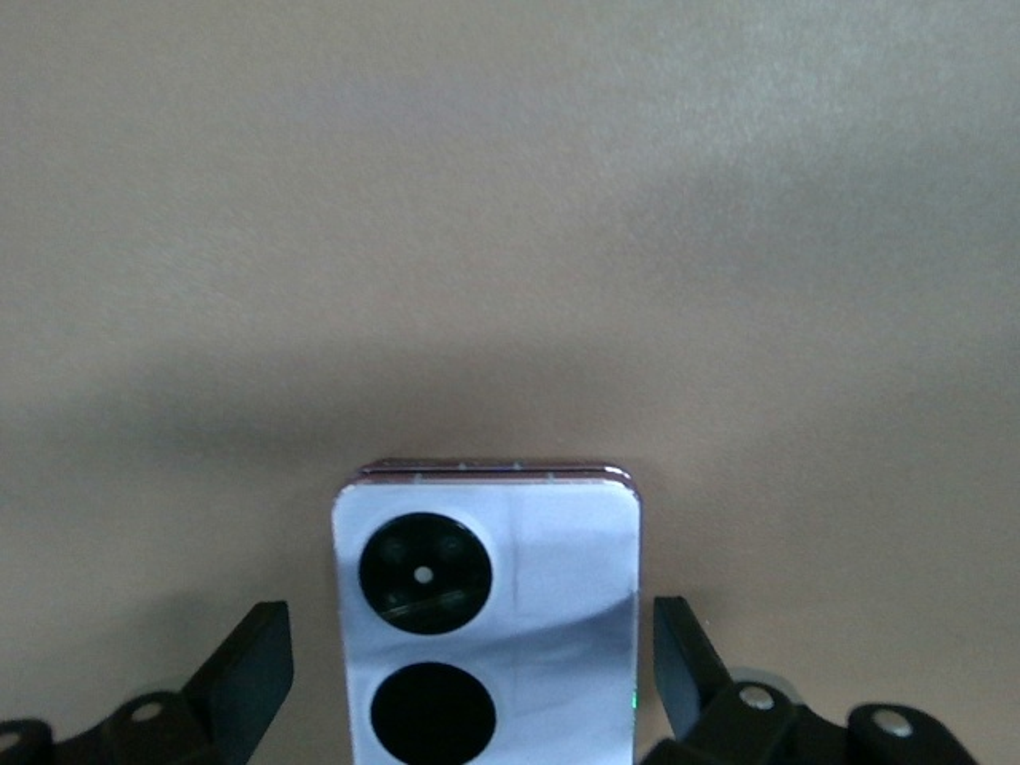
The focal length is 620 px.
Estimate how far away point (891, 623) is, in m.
0.158
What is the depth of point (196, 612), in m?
0.163
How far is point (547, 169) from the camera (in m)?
0.140
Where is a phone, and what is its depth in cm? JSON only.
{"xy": [486, 574], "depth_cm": 13.9}
